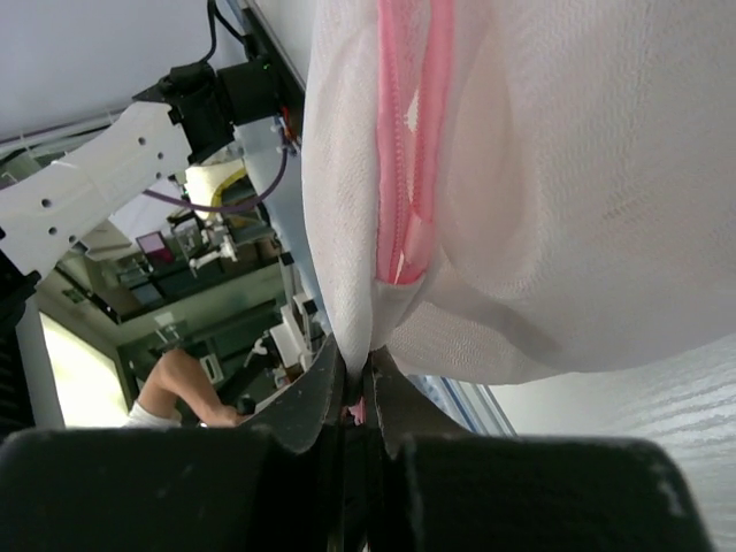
Is point [299, 335] more distant from the camera than 90 centimeters?
A. No
B. Yes
-> B
Estimate the distance from the camera to point [150, 332].
A. 869.3 centimeters
B. 466.1 centimeters
-> B
How far back from the lens is point [405, 78]?
A. 9.3 centimeters
B. 4.9 centimeters
C. 17.7 centimeters
D. 2.6 centimeters
-> A
How far off is point [407, 223] from whoever took this picture?
A. 10.5 centimeters
B. 4.9 centimeters
-> A
Is point [553, 412] less than 60 centimeters out from the lens?
A. No
B. Yes
-> B
Farther one, point [347, 205] or point [235, 450]?
A. point [347, 205]
B. point [235, 450]
-> A
